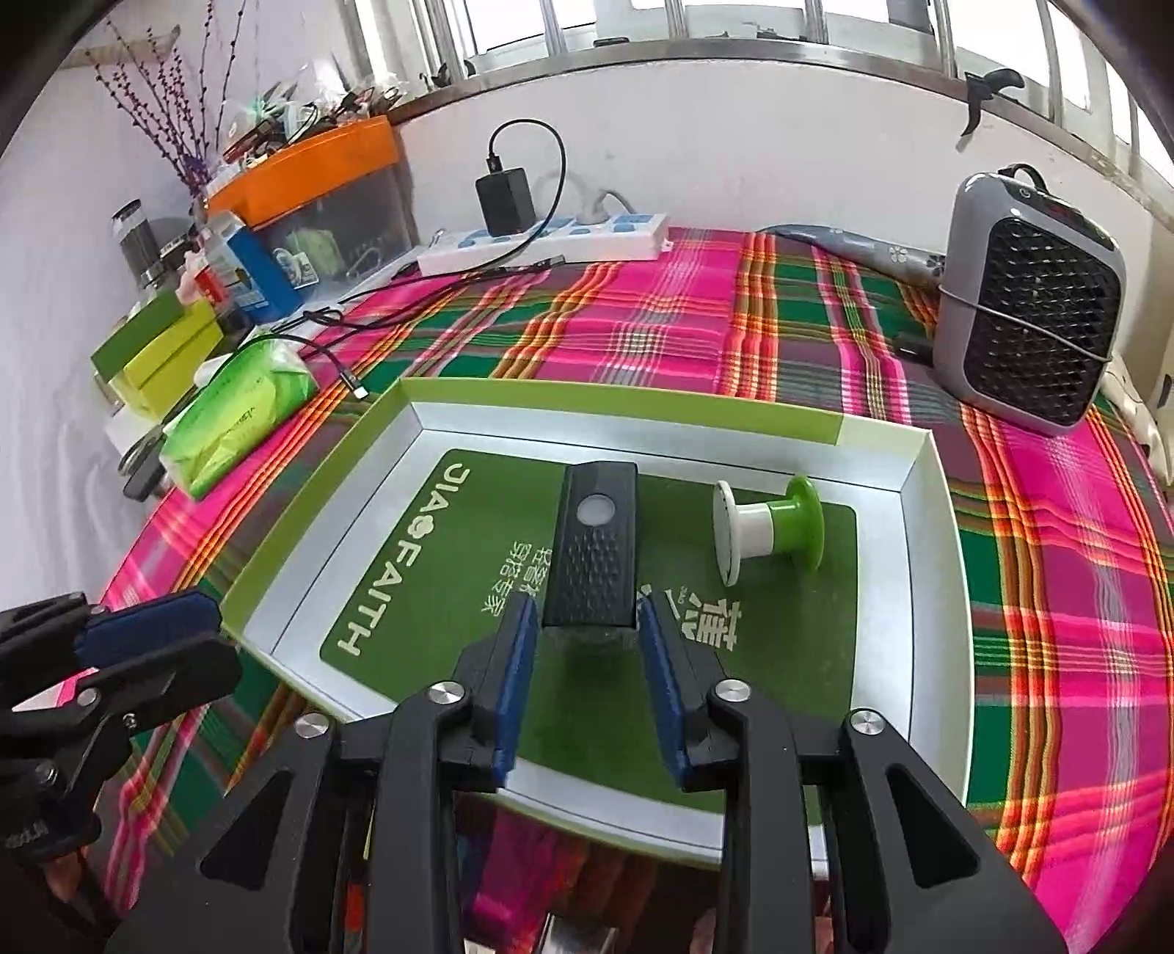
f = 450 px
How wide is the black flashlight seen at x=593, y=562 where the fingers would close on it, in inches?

1.0 in

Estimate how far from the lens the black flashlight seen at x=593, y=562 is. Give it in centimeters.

13.4 cm

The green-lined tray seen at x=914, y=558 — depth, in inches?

5.1 in

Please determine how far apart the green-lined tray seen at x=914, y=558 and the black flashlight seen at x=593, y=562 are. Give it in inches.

4.6 in

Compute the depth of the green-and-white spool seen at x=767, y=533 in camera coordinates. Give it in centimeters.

12.8 cm

